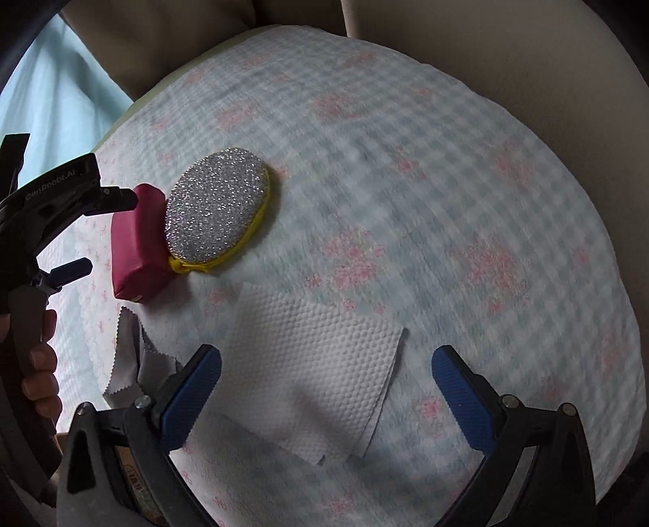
[request] What's the 3D distance point (173, 114) to the white paper towel at (317, 373)?
[reply] 38.9 centimetres
[request] What's the distance between point (418, 123) and point (391, 232)?
[reply] 11.1 centimetres
[request] Find the depth of the white paper towel at (317, 373).
[reply] 14.8 centimetres
[request] Could you check which is nearer to the camera, point (234, 146) or point (418, 123)?
[reply] point (418, 123)
[request] depth check: point (484, 296) vs point (173, 114), which is farther
[reply] point (173, 114)
[request] Point (185, 386) vs point (391, 232): is the first one farther from the camera? True or false?
[reply] false
[request] Along the viewing direction, how far away is point (253, 211)?
[reply] 17.1 centimetres
